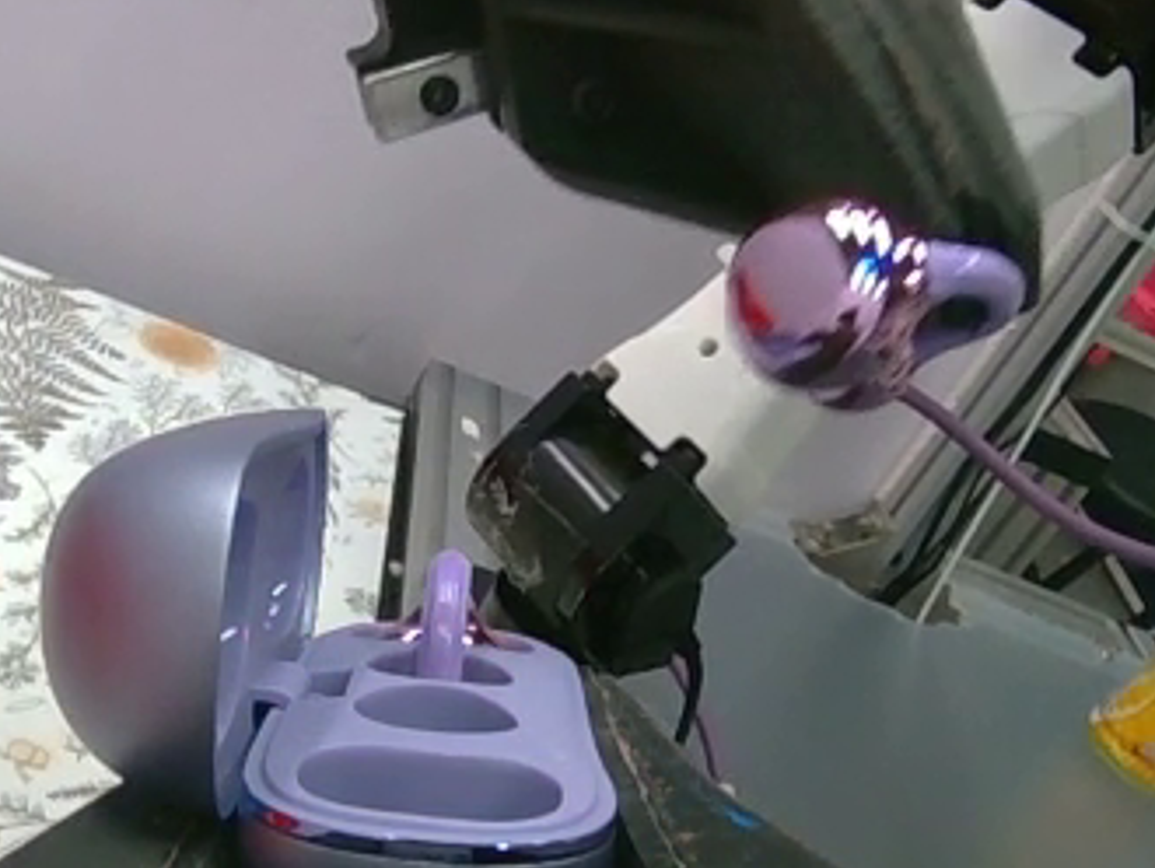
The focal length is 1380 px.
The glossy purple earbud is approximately 0.022 m in width.
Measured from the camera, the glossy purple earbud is 0.125 m away.
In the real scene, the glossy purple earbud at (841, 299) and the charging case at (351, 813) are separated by 0.068 m, point to point.
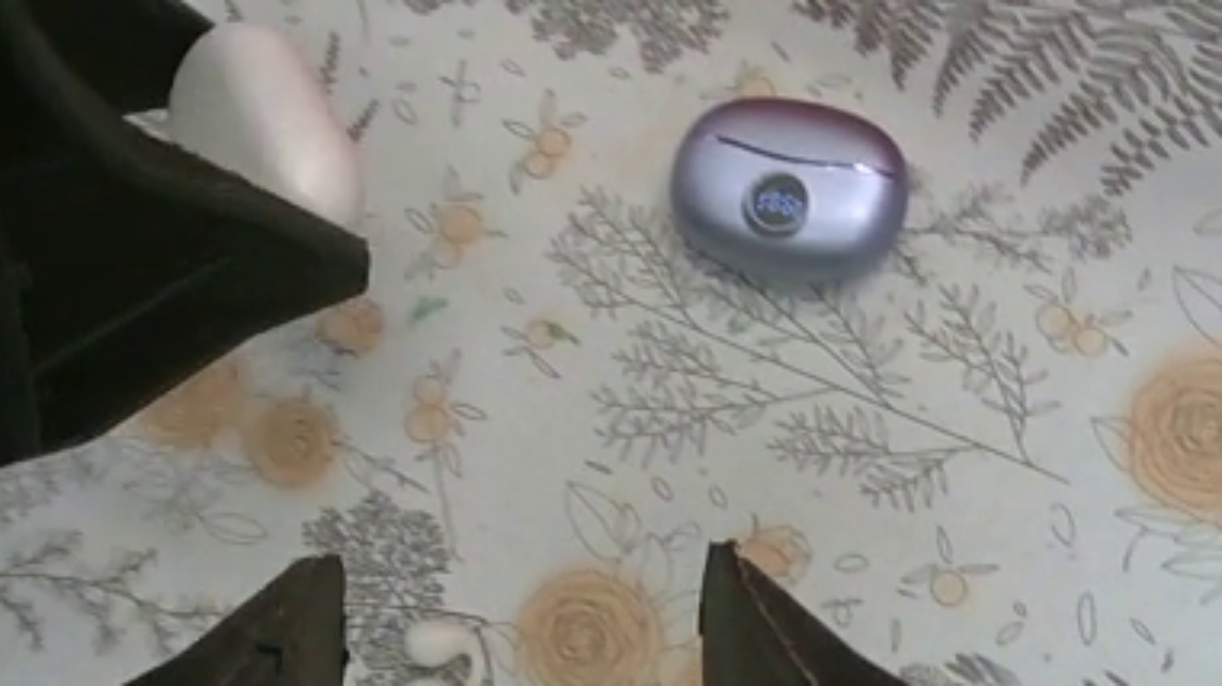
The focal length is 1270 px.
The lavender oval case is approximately 0.061 m in width.
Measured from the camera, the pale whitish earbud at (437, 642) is 0.348 m away.
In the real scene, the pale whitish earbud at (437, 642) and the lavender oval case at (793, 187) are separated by 0.156 m, point to point.
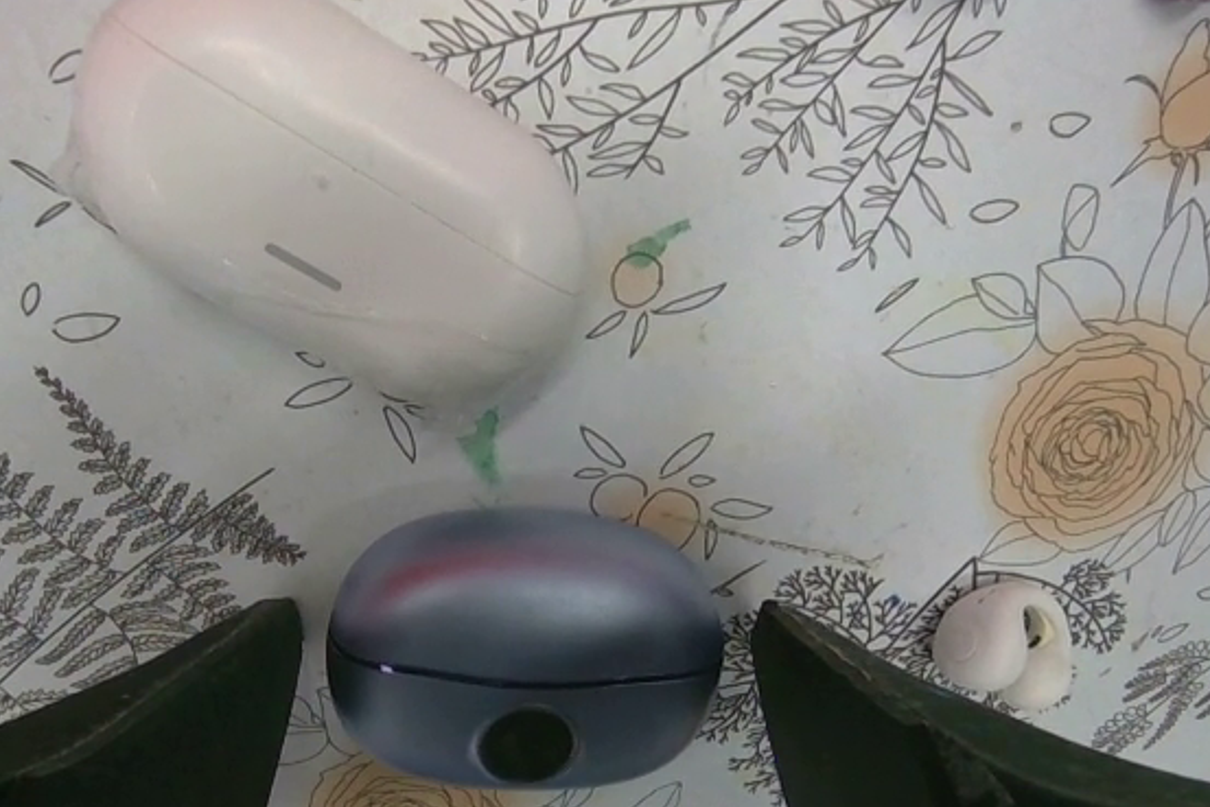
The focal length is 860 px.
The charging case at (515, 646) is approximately 0.061 m in width.
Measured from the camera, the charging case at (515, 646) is 0.126 m away.
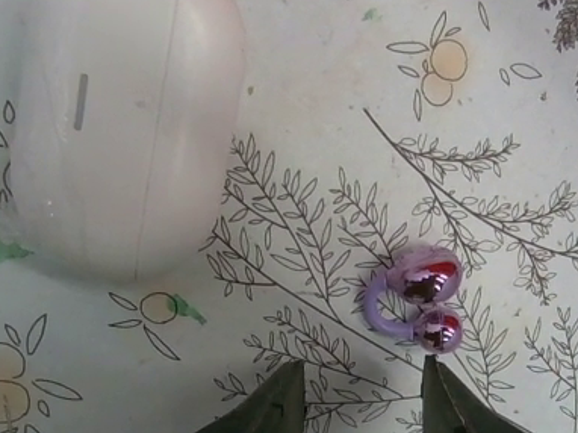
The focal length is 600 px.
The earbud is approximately 0.021 m in width.
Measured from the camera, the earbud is 0.146 m away.
